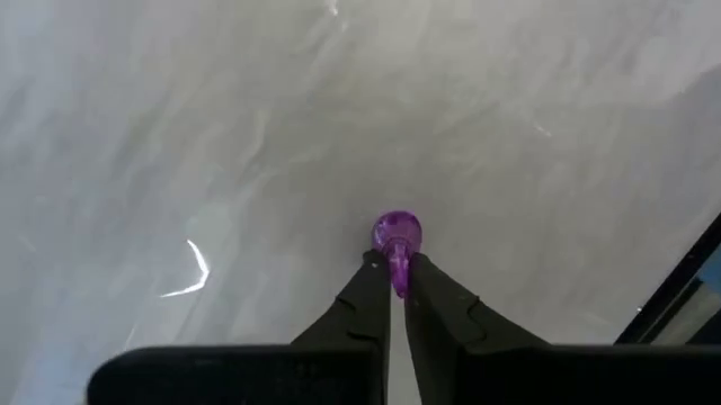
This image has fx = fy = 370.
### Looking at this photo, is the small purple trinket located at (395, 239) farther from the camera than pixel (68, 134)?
Yep.

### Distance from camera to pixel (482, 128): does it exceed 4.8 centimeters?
Yep.

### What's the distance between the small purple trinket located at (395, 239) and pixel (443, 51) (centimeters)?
5.3

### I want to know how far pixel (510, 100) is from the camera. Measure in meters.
0.105

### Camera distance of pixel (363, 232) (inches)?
4.3

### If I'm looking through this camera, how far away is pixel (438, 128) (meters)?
0.103

